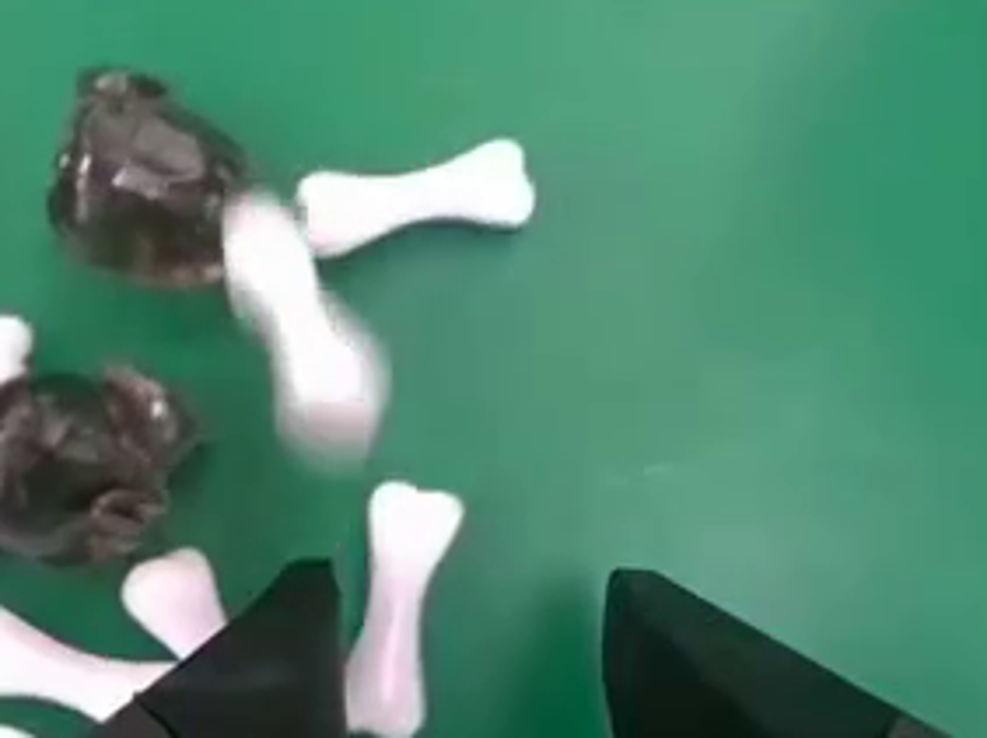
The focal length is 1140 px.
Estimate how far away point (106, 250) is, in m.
0.116
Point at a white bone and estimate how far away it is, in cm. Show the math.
Pixel: (397, 610)
Edges: (372, 734), (420, 491)
Span in pixels = sqrt((420 - 372)^2 + (734 - 491)^2) = 248 px
Physical span ≈ 2.5 cm
Distance from the camera = focal length * physical span / span in pixels = 1140 * 2.5 / 248 = 11.5 cm
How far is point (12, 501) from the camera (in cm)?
10.6
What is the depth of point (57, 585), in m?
0.115
